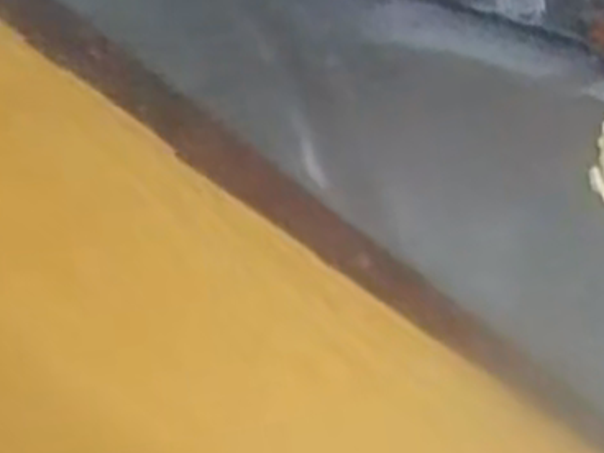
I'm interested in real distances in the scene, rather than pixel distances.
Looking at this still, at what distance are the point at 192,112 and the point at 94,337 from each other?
0.12 metres

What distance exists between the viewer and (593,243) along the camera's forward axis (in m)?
0.54

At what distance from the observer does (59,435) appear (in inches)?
20.79

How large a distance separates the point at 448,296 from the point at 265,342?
81 millimetres

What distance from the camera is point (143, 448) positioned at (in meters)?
0.52

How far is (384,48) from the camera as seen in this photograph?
60.8 cm

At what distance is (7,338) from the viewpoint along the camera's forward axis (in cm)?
54.3

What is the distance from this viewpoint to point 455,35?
1.982ft

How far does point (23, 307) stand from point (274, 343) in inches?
4.26

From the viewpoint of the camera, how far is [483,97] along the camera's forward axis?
0.58 meters

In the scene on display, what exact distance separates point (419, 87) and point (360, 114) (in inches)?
1.25

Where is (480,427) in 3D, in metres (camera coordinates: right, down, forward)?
(0.073, 0.083, 0.502)

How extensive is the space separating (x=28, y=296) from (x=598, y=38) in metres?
0.28

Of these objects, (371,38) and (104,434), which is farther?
(371,38)

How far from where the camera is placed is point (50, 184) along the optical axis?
0.57m

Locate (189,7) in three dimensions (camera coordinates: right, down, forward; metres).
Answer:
(-0.054, -0.108, 0.632)

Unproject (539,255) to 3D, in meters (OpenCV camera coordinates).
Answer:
(0.103, 0.012, 0.535)

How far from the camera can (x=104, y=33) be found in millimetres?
631

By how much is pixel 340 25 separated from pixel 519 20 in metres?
0.09

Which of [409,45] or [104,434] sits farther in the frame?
[409,45]
